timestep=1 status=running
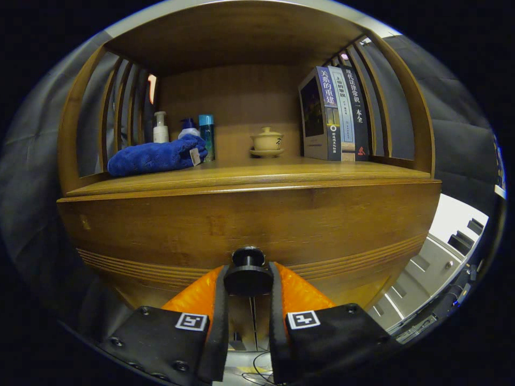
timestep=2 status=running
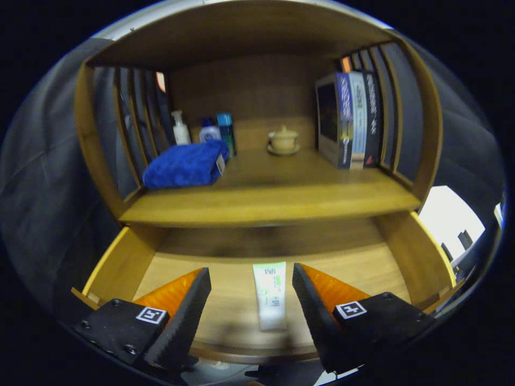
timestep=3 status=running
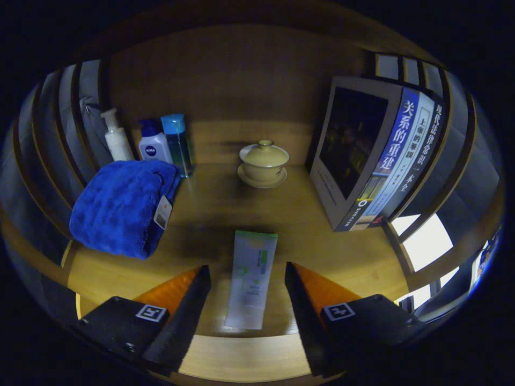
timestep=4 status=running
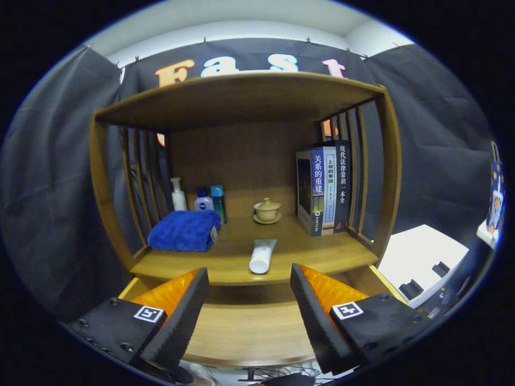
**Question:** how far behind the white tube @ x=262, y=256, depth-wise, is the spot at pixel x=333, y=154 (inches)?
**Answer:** 2.8 inches.

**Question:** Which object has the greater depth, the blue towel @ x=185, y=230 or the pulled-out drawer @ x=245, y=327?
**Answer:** The blue towel.

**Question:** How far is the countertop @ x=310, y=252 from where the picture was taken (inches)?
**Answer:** 13.9 inches.

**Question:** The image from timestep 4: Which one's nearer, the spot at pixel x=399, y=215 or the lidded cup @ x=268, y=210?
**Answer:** The lidded cup @ x=268, y=210.

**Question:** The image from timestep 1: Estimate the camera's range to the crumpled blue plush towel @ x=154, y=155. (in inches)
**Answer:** 9.7 inches.

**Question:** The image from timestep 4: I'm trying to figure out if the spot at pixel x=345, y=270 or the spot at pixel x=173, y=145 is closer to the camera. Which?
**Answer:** The spot at pixel x=345, y=270.

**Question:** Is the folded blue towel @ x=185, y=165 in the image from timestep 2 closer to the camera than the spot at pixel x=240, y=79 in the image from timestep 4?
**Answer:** Nope.

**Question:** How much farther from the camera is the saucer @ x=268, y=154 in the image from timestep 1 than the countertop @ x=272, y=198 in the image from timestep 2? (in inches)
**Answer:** 5.6 inches.

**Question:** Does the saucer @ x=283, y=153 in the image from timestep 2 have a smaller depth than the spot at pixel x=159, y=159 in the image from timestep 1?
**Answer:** Nope.

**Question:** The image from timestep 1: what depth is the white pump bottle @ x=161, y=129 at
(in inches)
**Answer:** 16.4 inches.

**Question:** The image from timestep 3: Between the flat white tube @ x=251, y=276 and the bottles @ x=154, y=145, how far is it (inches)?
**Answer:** 11.5 inches.

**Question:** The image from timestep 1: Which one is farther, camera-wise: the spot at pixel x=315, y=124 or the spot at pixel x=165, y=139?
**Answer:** The spot at pixel x=165, y=139.

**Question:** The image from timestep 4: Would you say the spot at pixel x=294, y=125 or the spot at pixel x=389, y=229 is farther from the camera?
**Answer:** The spot at pixel x=294, y=125.

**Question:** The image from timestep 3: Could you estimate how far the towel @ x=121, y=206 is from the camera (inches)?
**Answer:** 7.3 inches.

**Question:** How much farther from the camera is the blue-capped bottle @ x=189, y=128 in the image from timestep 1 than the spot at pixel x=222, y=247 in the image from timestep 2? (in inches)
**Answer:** 3.4 inches.

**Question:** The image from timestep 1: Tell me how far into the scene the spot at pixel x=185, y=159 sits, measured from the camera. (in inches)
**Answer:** 11.1 inches.

